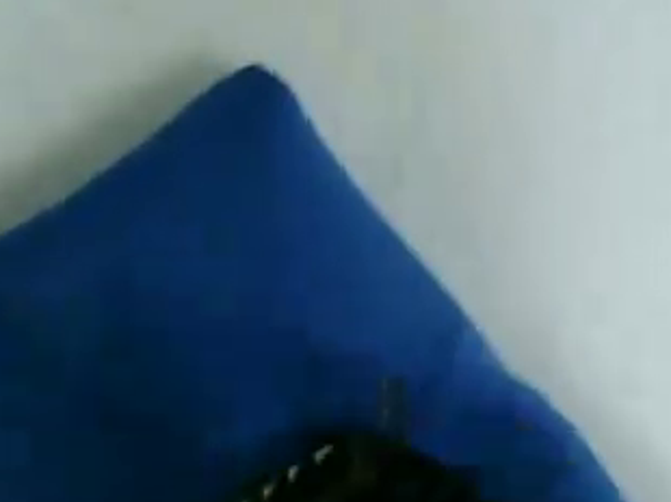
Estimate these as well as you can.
(1) what is distance of the point at column 384, row 133 to the camera
A. 21.8 cm B. 14.4 cm
Solution: B
(2) Estimate, in the real 3D scene, the distance from the point at column 384, row 133 to the point at column 91, row 425.
A. 1.6 cm B. 5.8 cm C. 3.1 cm
Solution: B
(3) What's the spatial distance between the point at column 98, row 7 and the point at column 596, row 44?
A. 3.6 cm B. 7.2 cm
Solution: B
(4) What depth would a depth sensor at the camera report for the point at column 596, row 44?
A. 14.7 cm B. 8.4 cm
Solution: A
(5) How far is it from the point at column 50, row 431 over to the point at column 226, row 241?
A. 1.4 cm B. 2.2 cm C. 3.4 cm D. 0.9 cm
Solution: C
